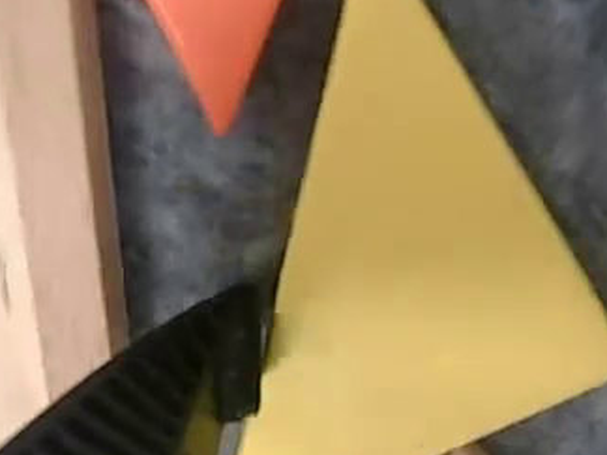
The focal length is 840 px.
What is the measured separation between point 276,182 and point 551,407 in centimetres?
5.7

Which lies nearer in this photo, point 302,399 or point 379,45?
point 379,45

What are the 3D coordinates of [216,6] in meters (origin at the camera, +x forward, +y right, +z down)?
(0.102, -0.011, -0.027)

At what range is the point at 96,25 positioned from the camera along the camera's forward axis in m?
0.109

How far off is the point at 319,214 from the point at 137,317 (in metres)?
0.035

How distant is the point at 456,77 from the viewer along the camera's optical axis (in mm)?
104

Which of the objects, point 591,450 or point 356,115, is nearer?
point 356,115

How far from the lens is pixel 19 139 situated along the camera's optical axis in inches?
4.35

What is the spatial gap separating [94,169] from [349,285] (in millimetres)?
38

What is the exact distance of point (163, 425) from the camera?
10.0 cm

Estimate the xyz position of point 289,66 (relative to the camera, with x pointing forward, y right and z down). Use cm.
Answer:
(11.0, -0.2, -2.1)

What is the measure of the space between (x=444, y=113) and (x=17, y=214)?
0.062 metres

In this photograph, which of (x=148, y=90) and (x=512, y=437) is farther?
(x=512, y=437)

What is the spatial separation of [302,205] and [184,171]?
0.018 meters

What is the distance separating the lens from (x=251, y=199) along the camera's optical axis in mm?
120

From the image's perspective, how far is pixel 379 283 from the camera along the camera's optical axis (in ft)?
0.384

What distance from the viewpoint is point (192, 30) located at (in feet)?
0.339

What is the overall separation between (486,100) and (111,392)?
60 mm

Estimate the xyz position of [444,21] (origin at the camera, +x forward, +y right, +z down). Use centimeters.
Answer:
(10.6, 1.8, -2.6)

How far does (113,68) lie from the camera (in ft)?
0.368

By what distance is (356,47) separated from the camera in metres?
0.103
